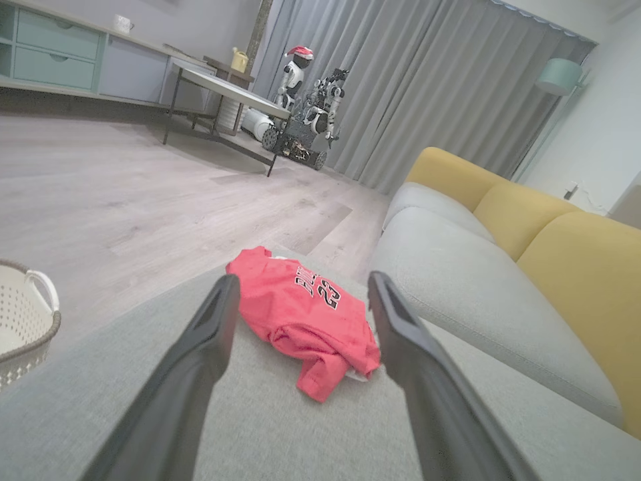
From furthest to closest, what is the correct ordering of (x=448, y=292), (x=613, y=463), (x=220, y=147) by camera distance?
(x=220, y=147) → (x=448, y=292) → (x=613, y=463)

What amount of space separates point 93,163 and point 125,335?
141.2 cm

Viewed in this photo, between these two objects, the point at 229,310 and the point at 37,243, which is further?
the point at 37,243

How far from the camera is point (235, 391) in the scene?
257mm

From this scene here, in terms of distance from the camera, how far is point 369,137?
367.2 centimetres

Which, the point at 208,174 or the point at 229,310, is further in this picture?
the point at 208,174

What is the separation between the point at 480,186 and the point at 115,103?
291.0 cm

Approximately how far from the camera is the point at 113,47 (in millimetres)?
1705

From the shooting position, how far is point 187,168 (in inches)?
71.02

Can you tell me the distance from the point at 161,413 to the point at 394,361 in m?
0.053

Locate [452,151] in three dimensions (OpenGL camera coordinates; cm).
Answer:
(137.7, 93.1, -352.7)

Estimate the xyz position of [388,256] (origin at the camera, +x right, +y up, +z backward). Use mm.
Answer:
(192, -46, -943)

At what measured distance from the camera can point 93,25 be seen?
1.532m

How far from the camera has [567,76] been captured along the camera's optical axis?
273.2 centimetres

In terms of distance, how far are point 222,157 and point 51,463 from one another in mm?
2286

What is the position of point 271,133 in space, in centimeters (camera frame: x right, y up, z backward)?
(-48.5, 105.0, -324.9)

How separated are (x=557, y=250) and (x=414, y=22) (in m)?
2.986

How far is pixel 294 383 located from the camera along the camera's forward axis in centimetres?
28.6

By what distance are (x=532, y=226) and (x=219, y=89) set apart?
5.941 feet

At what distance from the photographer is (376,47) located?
3.440 metres

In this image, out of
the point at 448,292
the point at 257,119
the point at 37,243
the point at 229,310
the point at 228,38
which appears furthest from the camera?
the point at 257,119

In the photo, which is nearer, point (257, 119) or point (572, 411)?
point (572, 411)

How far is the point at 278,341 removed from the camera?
0.973ft
